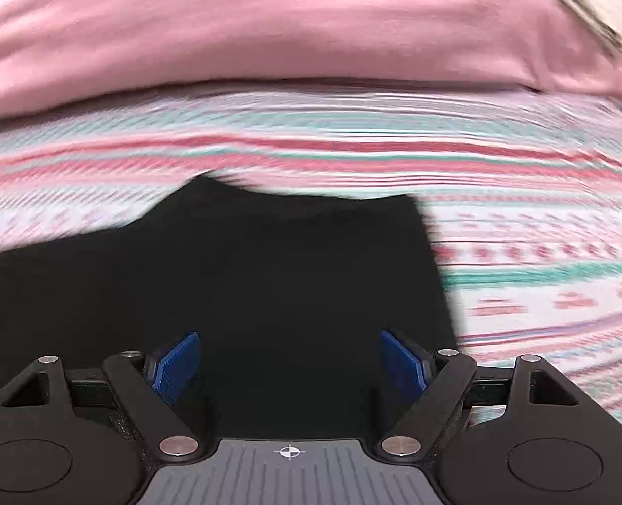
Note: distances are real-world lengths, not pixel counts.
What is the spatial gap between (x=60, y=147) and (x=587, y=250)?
51.3 centimetres

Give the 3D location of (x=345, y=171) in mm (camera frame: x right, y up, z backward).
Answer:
(29, 66, -304)

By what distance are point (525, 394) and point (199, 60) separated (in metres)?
0.408

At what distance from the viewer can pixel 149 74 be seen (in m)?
0.357

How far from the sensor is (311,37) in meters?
0.350

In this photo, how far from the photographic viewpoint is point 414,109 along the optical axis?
36.4cm

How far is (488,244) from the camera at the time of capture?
25.9 centimetres

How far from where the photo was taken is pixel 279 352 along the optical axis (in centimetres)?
20.1

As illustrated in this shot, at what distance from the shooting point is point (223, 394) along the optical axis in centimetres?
18.6

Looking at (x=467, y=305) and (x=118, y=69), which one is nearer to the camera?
(x=467, y=305)

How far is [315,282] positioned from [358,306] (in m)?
0.030

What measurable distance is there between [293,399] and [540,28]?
0.505 meters

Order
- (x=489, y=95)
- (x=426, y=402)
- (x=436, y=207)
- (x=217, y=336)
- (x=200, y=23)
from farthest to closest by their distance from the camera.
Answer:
(x=489, y=95)
(x=200, y=23)
(x=436, y=207)
(x=217, y=336)
(x=426, y=402)

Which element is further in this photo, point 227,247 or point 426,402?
point 227,247

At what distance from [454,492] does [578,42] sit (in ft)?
1.862

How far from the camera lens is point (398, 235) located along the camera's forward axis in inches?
9.93

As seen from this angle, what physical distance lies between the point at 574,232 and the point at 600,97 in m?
0.325

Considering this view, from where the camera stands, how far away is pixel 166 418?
0.067 m

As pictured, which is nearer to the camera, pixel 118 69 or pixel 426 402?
pixel 426 402

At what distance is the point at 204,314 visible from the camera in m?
0.212

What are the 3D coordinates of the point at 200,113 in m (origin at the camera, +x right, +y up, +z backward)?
(-0.111, 0.140, -0.352)

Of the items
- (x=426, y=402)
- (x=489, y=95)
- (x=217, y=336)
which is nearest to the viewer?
(x=426, y=402)

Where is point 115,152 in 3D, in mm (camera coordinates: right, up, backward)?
(-185, 95, -316)
